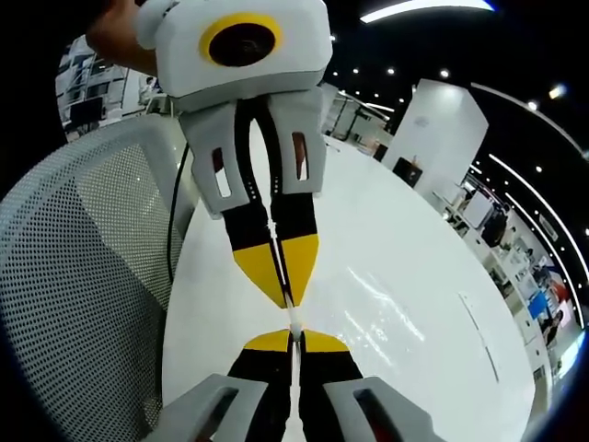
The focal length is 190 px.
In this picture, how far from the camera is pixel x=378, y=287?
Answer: It's about 10.9 inches away.
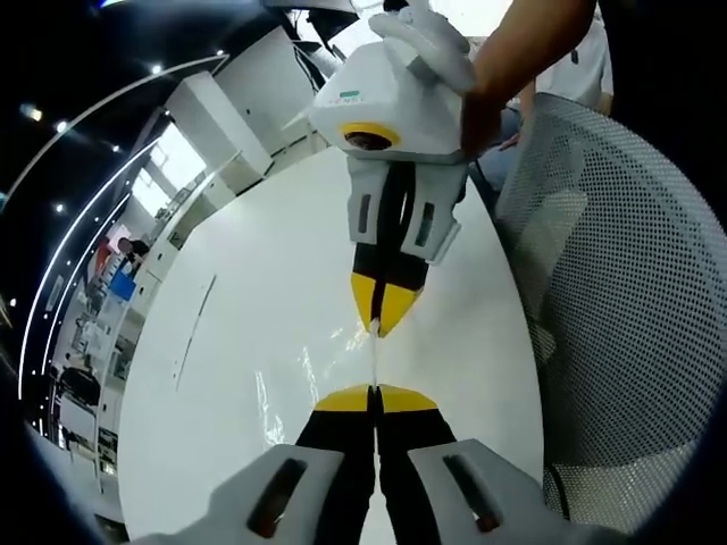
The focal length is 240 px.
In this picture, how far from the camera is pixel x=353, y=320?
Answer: It's about 10.4 inches away.
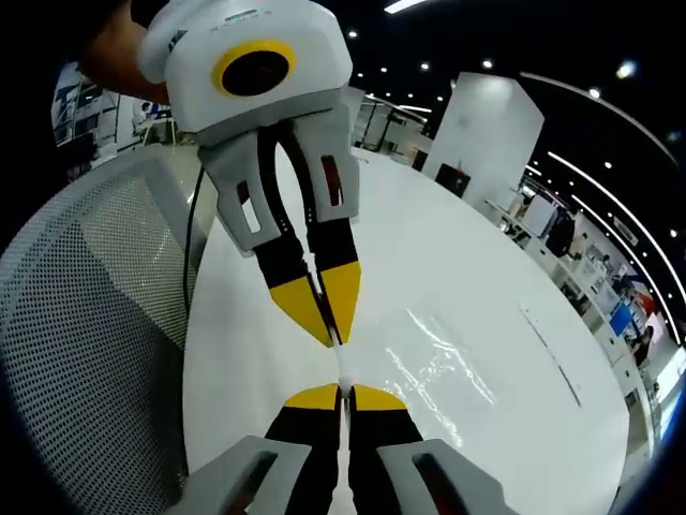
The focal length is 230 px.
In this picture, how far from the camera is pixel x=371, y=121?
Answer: It's about 197.2 inches away.
